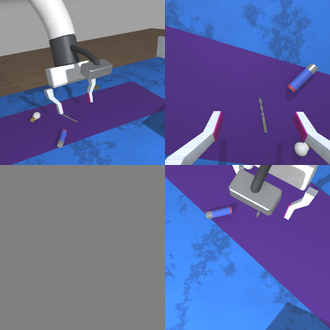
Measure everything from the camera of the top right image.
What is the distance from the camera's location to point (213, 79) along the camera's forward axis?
160 mm

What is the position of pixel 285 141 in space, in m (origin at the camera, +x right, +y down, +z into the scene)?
(0.074, 0.116, 0.200)

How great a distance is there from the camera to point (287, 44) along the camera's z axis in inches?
6.12

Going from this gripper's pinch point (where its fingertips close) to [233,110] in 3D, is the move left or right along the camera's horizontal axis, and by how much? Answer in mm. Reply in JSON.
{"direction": "left", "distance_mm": 37}

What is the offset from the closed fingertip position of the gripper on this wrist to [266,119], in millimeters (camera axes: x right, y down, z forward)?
(20, 25, 55)

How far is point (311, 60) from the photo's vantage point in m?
0.16

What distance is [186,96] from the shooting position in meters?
0.17

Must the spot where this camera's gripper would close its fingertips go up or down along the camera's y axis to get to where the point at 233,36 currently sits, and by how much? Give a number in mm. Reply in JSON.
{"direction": "up", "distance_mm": 107}

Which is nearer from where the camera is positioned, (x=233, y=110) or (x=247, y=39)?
(x=247, y=39)

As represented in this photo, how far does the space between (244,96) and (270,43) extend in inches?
3.63

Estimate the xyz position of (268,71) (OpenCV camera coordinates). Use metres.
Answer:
(0.033, -0.017, 0.162)

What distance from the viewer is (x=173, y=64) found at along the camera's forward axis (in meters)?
0.15

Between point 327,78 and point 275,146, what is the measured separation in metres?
0.16

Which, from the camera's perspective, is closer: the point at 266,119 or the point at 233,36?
the point at 233,36

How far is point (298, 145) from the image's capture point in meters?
0.19

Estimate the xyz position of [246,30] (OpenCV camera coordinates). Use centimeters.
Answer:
(-0.2, -7.4, 14.7)

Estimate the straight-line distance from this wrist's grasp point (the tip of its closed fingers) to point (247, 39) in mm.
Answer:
107

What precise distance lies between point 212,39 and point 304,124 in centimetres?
15.9

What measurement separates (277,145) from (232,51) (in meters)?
0.20

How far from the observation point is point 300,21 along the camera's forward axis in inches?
5.83

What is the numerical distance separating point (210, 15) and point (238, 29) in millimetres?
41

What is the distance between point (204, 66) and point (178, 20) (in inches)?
2.66

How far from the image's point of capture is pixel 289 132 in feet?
0.64

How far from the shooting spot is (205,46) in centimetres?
14.8
